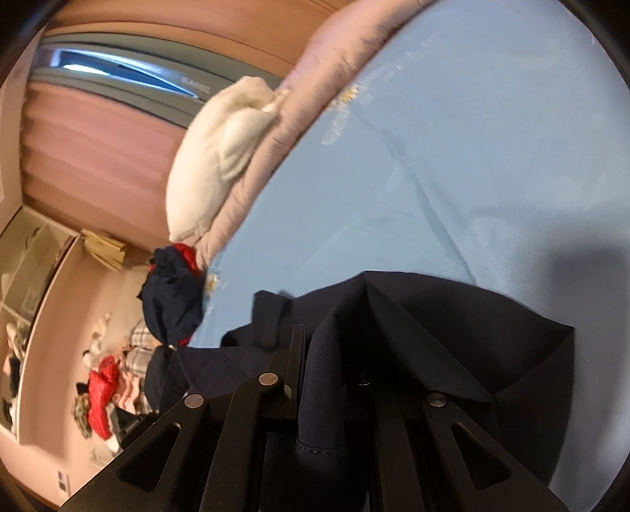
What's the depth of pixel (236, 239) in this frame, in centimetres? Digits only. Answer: 57.0
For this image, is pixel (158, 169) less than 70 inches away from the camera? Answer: yes
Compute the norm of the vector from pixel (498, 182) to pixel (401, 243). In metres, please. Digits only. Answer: 0.076
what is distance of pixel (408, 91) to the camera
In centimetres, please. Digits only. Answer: 19.3
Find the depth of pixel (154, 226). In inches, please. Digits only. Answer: 51.7
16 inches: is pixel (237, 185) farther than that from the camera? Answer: yes
